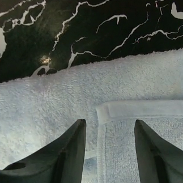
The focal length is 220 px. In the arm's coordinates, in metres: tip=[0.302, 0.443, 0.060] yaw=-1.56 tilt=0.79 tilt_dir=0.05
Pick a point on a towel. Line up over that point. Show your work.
Towel: pixel (178, 122)
Going straight down, the gripper lands at: (110, 119)
Gap right in the picture ≈ 0.053 m
Gap up in the picture ≈ -0.004 m
Picture right, in the arm's axes = (cos(yaw), sin(yaw)) = (cos(-1.56), sin(-1.56)) = (0.011, -1.000)
Picture up, in the arm's axes = (-sin(yaw), cos(yaw)) = (1.000, 0.011)
Move = gap right × picture right + gap up × picture up = 0.053 × (0.011, -1.000) + (-0.004) × (1.000, 0.011) = (-0.003, -0.053) m
New position = tip + move = (0.302, 0.443) + (-0.003, -0.053) = (0.299, 0.390) m
Distance to move = √((-0.003)² + (-0.053)²) = 0.053 m
Lined up before moving (within 0.02 m)? 0.053 ≥ 0.02, so no
